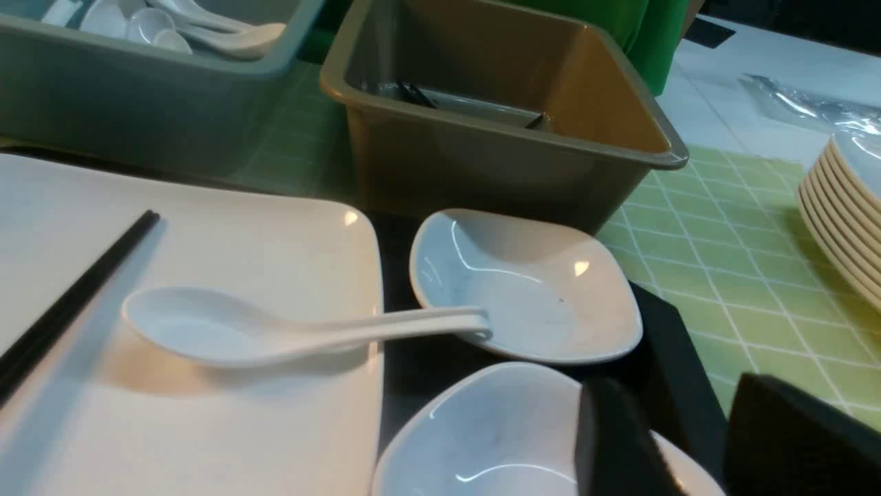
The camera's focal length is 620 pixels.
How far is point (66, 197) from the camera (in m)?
0.348
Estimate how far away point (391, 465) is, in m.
0.226
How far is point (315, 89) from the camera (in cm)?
59.6
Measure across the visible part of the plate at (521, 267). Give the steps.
Physical span ≈ 12.4 cm
Opposite edges: (410, 269), (638, 308)
Span in pixels = √((638 - 410)² + (308 - 269)²) = 231 px
